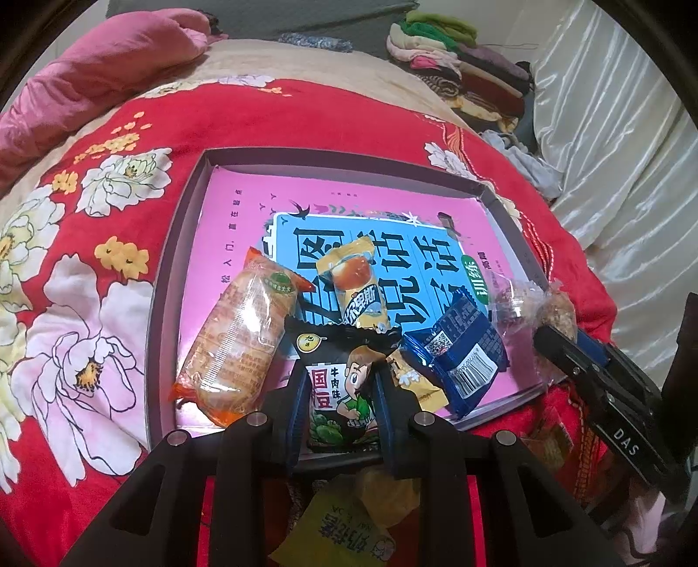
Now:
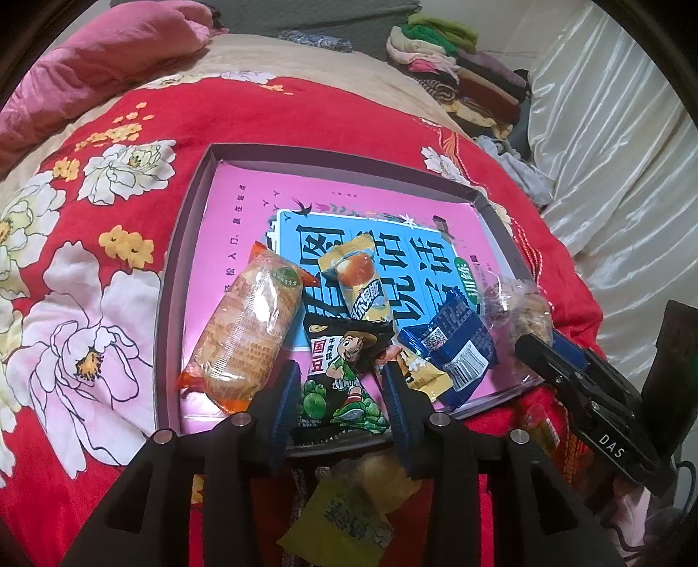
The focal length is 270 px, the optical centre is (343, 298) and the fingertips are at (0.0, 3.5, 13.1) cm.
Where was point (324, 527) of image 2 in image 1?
[320, 541]
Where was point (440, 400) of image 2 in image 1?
[447, 409]
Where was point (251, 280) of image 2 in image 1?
[243, 287]
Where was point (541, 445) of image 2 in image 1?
[553, 451]
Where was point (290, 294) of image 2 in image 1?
[283, 300]
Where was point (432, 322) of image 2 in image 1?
[436, 326]
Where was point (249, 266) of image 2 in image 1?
[241, 273]
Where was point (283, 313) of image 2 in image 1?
[275, 321]
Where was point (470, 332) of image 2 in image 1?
[478, 335]
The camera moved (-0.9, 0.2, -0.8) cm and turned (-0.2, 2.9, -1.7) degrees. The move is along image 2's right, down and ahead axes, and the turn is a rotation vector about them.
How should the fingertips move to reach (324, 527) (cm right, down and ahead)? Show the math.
Match in image 1: (320, 541)
Lens distortion: too large to triangulate
Depth ~ 8.6 cm
Right of the camera ~ -0.8 cm
Down from the camera ~ 10.0 cm
From the fingertips = (right, down, depth) - fingertips = (-0.8, 10.0, 8.6) - (0.0, 3.5, 13.1) = (-0.8, 6.5, -4.5) cm
Would the fingertips close on that exact spot? no
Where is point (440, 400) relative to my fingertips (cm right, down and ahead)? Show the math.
Match in image 1: (447, 409)
Lens distortion: large, but it has little effect on this depth
With the camera's turn undone = (447, 409) rotated by (0.2, -2.9, 1.7) degrees = (428, 409)
Disparity in x = 428 - 440 = -12 px
Pixels from centre = 428 - 343 = 85 px
Depth = (focal length * move right - pixels from centre * move ahead) / disparity = (270 * (-0.9) - 85 * (-0.8)) / (-12) = (-243 - (-68)) / (-12) = -175 / (-12) = 14.6 cm
Right of the camera ~ 5.8 cm
Down from the camera ~ 6.1 cm
From the fingertips = (right, down, depth) - fingertips = (5.8, 6.1, 14.6) - (0.0, 3.5, 13.1) = (5.8, 2.6, 1.5) cm
Would the fingertips close on that exact spot? no
